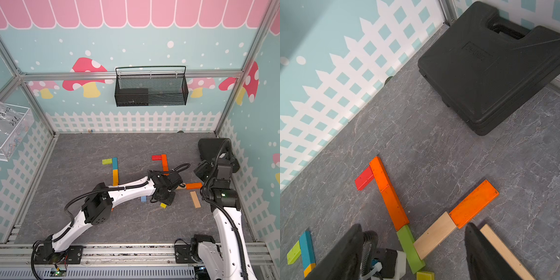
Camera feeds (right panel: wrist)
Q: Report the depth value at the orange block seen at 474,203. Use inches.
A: 11.3in
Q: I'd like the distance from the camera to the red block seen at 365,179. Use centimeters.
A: 43.5cm
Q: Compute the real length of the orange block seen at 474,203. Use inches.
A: 3.5in
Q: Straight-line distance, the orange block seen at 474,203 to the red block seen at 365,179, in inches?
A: 10.9in
